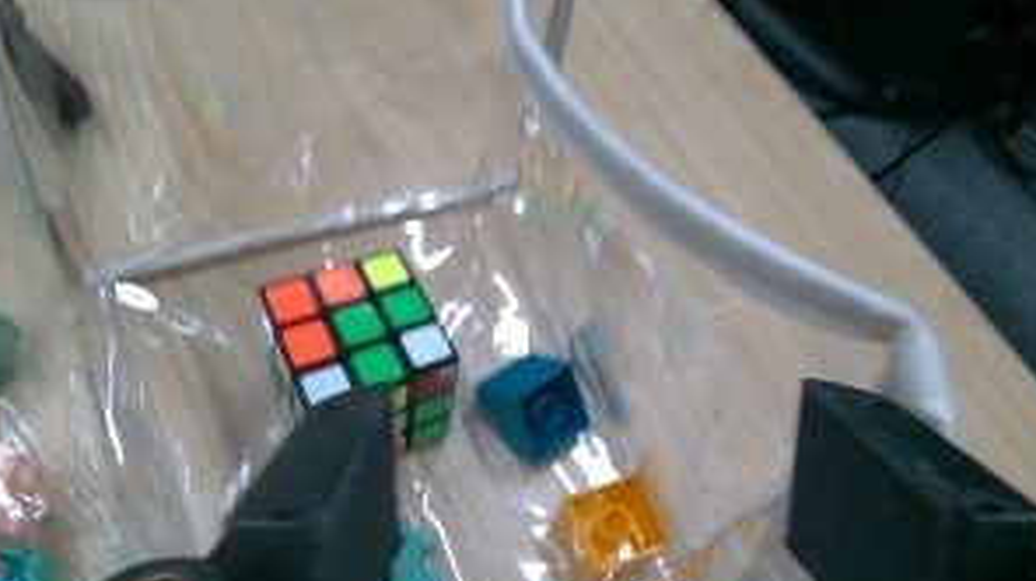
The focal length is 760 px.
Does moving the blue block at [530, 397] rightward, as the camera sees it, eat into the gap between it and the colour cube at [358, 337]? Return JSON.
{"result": "no"}
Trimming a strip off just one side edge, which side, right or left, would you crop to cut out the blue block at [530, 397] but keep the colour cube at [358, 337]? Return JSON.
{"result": "right"}
